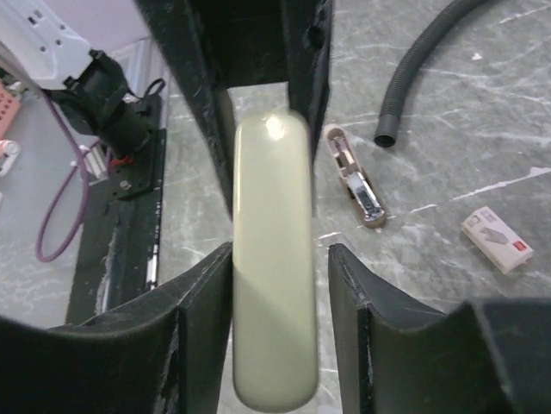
Of the two, the spot at 256,194 and the spot at 207,339, which is closest to the camera?
A) the spot at 256,194
B) the spot at 207,339

B

How far is the spot at 117,323 from where the picture was taken?
A) 7.3 centimetres
B) 4.8 centimetres
C) 3.2 centimetres

A

Is the gap between the camera and the spot at 349,327 smaller than 7 centimetres?
A) No
B) Yes

A

How far away does the spot at 440,304 sit from the point where this was shot?
A) 17.3 centimetres
B) 31.7 centimetres
C) 107.0 centimetres
D) 58.3 centimetres

B

distance camera the spot at 367,373
A) 3.3 centimetres
B) 15.5 centimetres
C) 7.2 centimetres

C

Find the depth of the spot at 213,31.
A) 32.8 centimetres
B) 17.2 centimetres
C) 62.6 centimetres

B

